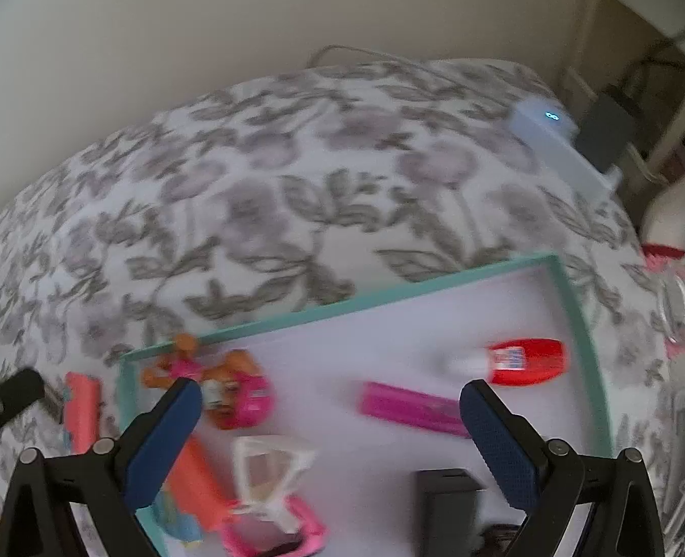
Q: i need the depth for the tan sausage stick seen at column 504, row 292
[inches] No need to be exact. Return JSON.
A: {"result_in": null}
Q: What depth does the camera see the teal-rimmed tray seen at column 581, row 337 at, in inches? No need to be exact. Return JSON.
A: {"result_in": 6}
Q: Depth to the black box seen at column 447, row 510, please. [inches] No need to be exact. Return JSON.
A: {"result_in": 4}
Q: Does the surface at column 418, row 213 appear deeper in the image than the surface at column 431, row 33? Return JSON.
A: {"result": false}
